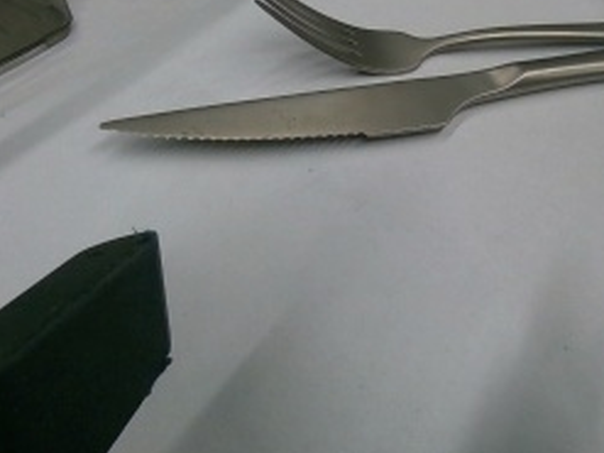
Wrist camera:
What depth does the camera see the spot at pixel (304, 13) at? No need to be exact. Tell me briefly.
The estimated depth of the spot at pixel (304, 13) from the camera is 0.17 metres.
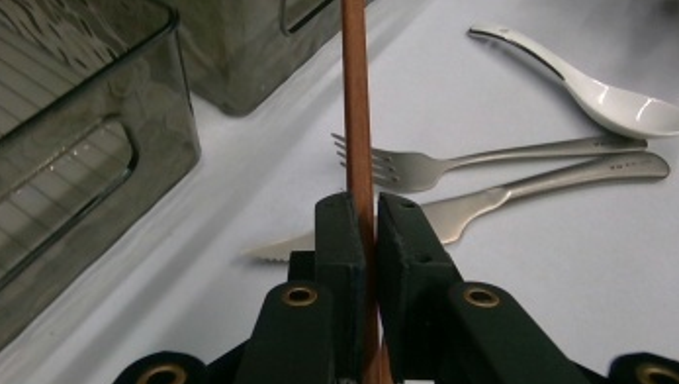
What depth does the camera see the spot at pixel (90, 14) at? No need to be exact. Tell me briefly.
The estimated depth of the spot at pixel (90, 14) from the camera is 0.17 metres.
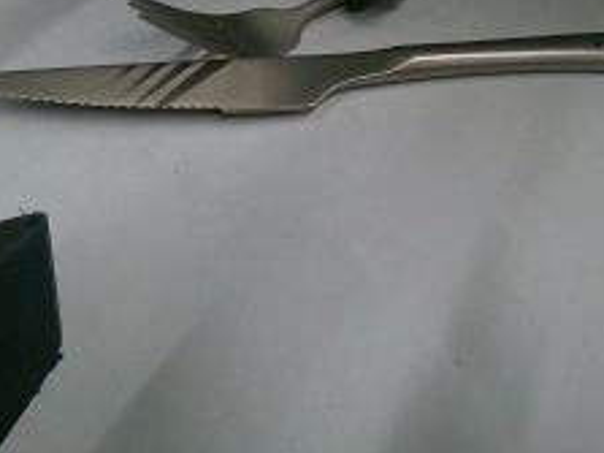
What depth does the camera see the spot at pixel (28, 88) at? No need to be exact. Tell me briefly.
The estimated depth of the spot at pixel (28, 88) from the camera is 0.16 metres.
